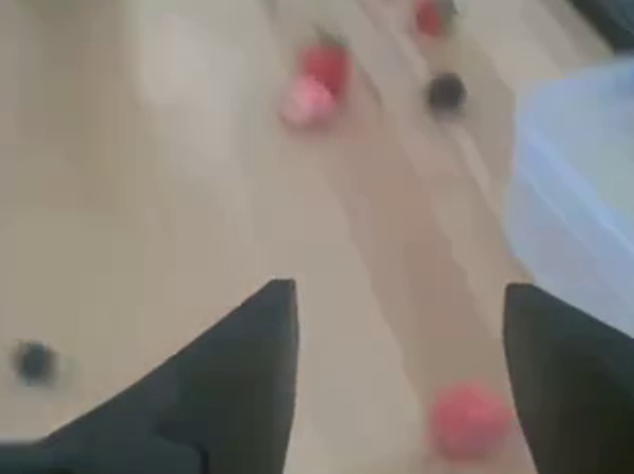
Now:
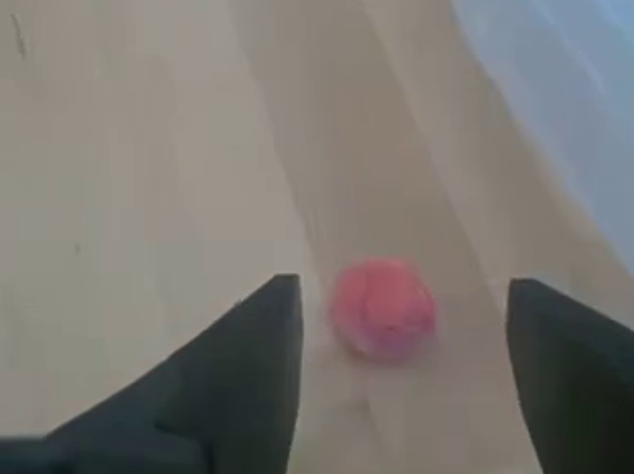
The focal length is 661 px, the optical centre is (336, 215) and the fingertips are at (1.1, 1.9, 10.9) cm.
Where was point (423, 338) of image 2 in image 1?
[499, 443]
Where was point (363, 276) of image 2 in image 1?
[450, 398]
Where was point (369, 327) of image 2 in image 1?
[457, 435]
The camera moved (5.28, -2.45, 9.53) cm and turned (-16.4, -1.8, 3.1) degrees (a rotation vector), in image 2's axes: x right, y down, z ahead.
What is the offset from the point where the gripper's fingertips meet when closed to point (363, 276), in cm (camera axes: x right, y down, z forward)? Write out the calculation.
Match in image 1: (450, 398)
Lens distortion: small
Without the rotation = (450, 398) rotated by (16.4, 1.8, -3.1) degrees = (472, 198)
Shift in x = 472 - 363 = 109 px
Pixels from centre = 472 - 336 = 136 px
Depth = (focal length × move right - pixels from centre × move ahead) / shift = (661 × 5.28 - 136 × 9.53) / 109 = (3490.08 - 1296.08) / 109 = 2194 / 109 = 20.1 cm
Right of the camera = (x - centre x) × depth / focal length = (363 - 336) × 20.1 / 661 = 0.8 cm
Down from the camera = (y - centre y) × depth / focal length = (276 - 215) × 20.1 / 661 = 1.9 cm
Offset = (right, down, depth) - fingertips = (0.8, 1.9, 20.1) - (1.1, 1.9, 10.9) = (-0.3, 0.0, 9.2) cm
Between the fingers? no
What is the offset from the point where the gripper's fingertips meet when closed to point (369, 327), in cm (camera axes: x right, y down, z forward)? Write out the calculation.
Match in image 1: (457, 435)
Lens distortion: small
Without the rotation = (457, 435) rotated by (16.4, 1.8, -3.1) degrees = (478, 232)
Shift in x = 478 - 369 = 109 px
Pixels from centre = 478 - 336 = 142 px
Depth = (focal length × move right - pixels from centre × move ahead) / shift = (661 × 5.28 - 142 × 9.53) / 109 = (3490.08 - 1353.26) / 109 = 2136.82 / 109 = 19.6 cm
Right of the camera = (x - centre x) × depth / focal length = (369 - 336) × 19.6 / 661 = 1.0 cm
Down from the camera = (y - centre y) × depth / focal length = (327 - 215) × 19.6 / 661 = 3.3 cm
Offset = (right, down, depth) - fingertips = (1.0, 3.3, 19.6) - (1.1, 1.9, 10.9) = (-0.1, 1.4, 8.7) cm
Between the fingers? no
